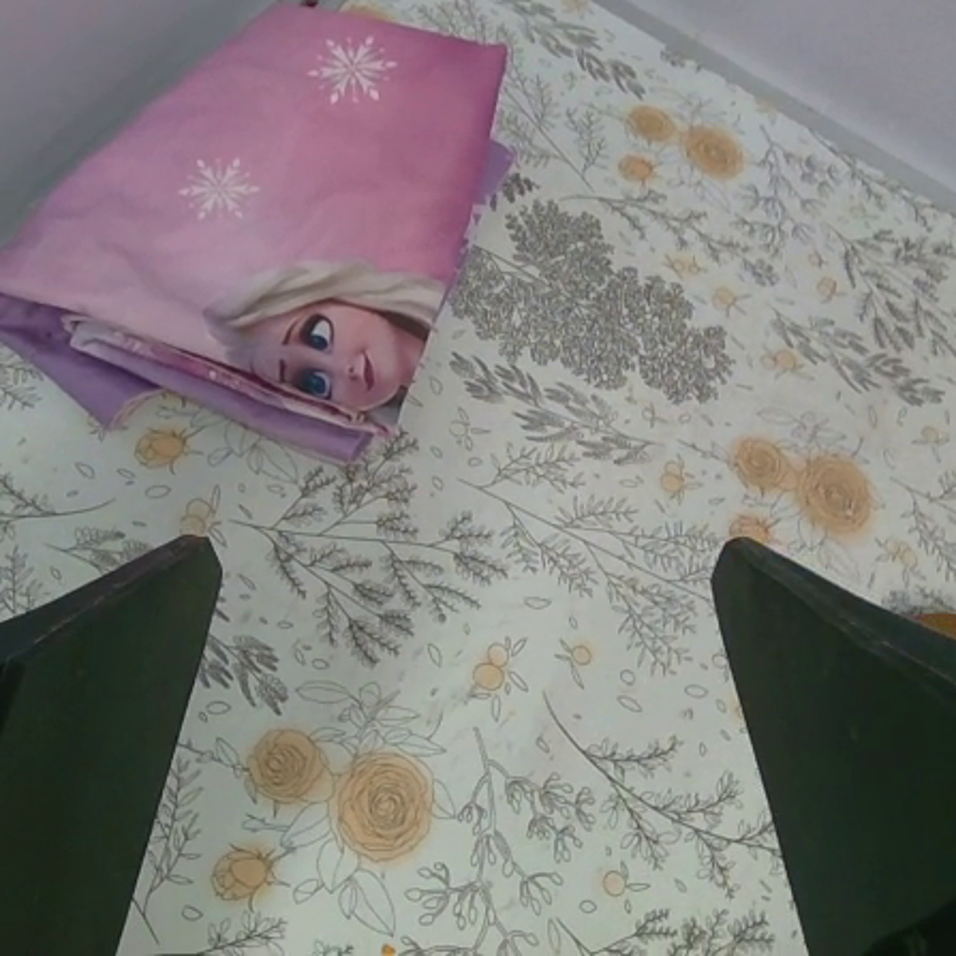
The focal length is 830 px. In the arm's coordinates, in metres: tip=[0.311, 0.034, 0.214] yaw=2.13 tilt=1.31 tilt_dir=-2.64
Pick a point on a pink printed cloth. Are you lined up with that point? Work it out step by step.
Pink printed cloth: pixel (249, 255)
Where the gripper would land if lowered vertically: (363, 708)
Error right in the picture ≈ -0.064 m
Error up in the picture ≈ 0.186 m
Picture right, in the arm's axes = (cos(yaw), sin(yaw)) = (cos(2.13), sin(2.13)) = (-0.531, 0.848)
Picture up, in the arm's axes = (-sin(yaw), cos(yaw)) = (-0.848, -0.531)
Move = error right · picture right + error up · picture up = -0.064 · (-0.531, 0.848) + 0.186 · (-0.848, -0.531) = (-0.124, -0.153) m
Target = tip + move = (0.311, 0.034) + (-0.124, -0.153) = (0.187, -0.119) m
Distance to move = √((-0.124)² + (-0.153)²) = 0.197 m
Lined up (within 0.02 m)? 0.197 ≥ 0.02, so no
